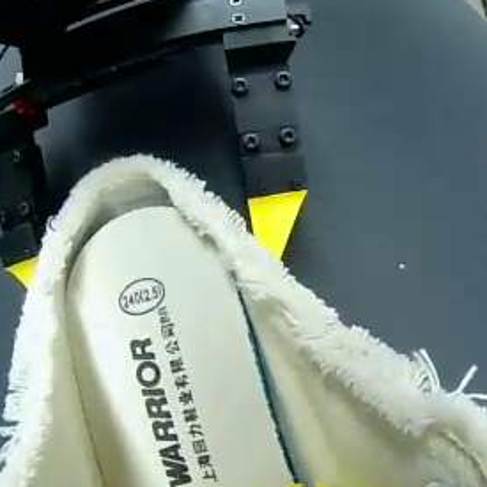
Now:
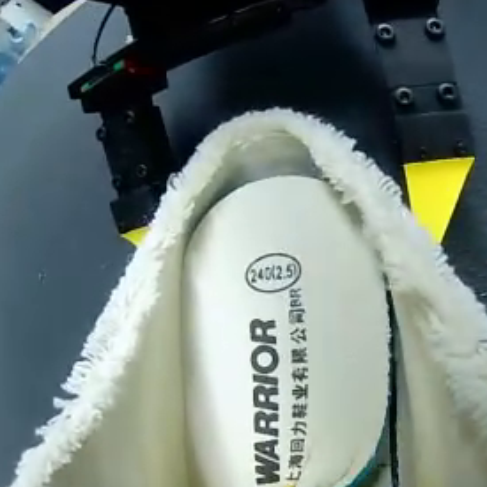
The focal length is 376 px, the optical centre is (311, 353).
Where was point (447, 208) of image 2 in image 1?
[284, 232]
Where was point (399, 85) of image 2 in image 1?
[247, 132]
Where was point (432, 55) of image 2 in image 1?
[279, 103]
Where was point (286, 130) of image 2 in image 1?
[147, 174]
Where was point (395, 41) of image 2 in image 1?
[248, 92]
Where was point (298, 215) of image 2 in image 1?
[162, 250]
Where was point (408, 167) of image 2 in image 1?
[251, 201]
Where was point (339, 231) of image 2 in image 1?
[196, 256]
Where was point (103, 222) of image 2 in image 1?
out of view
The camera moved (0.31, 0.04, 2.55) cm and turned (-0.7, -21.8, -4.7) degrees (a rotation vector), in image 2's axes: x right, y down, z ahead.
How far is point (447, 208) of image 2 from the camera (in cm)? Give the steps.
In image 1: (284, 232)
Lens distortion: too large to triangulate
Depth by eye: about 9.5 cm
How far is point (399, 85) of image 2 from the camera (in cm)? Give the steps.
In image 1: (247, 132)
Lens distortion: too large to triangulate
Depth by eye: about 8.2 cm
